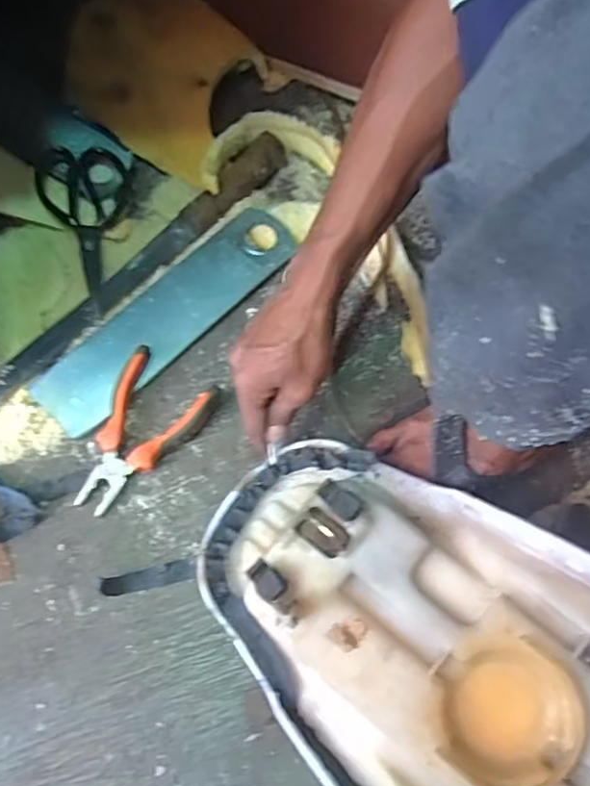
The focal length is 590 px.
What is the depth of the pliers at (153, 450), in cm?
55.2
